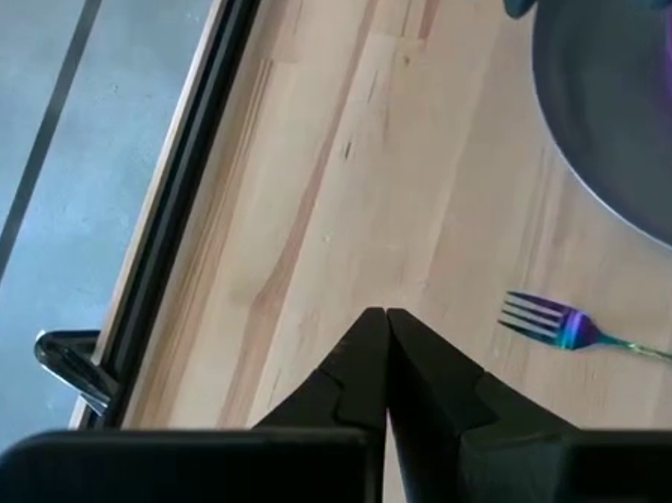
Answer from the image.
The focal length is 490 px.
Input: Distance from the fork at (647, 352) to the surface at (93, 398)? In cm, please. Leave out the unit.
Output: 35
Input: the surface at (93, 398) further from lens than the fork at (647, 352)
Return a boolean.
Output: True
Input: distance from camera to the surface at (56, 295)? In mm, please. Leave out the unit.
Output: 1481
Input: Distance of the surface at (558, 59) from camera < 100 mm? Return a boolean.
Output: False
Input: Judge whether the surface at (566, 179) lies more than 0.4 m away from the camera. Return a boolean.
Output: False
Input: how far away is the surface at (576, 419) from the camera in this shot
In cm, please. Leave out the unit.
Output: 26
